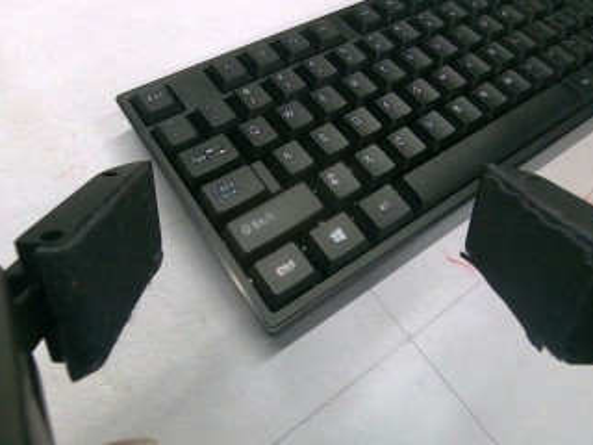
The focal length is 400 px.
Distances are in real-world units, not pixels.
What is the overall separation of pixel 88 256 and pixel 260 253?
0.256 feet

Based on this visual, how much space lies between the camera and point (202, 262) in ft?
0.53

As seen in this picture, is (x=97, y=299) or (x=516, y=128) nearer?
(x=97, y=299)

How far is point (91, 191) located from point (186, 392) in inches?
3.21

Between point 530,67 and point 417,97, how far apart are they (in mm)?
70

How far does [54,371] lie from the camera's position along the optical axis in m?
0.13

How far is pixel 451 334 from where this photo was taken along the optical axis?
6.02 inches

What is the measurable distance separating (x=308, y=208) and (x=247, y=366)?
6.1 centimetres

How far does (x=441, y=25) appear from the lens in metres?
0.22

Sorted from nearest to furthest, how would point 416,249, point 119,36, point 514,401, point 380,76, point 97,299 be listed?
1. point 97,299
2. point 514,401
3. point 416,249
4. point 380,76
5. point 119,36

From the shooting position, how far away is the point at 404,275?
0.16 meters

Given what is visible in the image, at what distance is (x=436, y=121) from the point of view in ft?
0.60

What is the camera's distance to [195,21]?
238 mm

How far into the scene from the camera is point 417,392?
14.1 centimetres

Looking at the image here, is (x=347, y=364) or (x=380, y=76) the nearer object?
(x=347, y=364)

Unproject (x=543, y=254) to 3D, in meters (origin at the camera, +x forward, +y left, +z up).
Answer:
(0.078, -0.048, -0.006)

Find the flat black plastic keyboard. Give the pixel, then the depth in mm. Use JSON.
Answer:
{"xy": [377, 139], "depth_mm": 180}

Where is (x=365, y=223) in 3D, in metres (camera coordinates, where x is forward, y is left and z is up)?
(0.157, -0.027, 0.000)
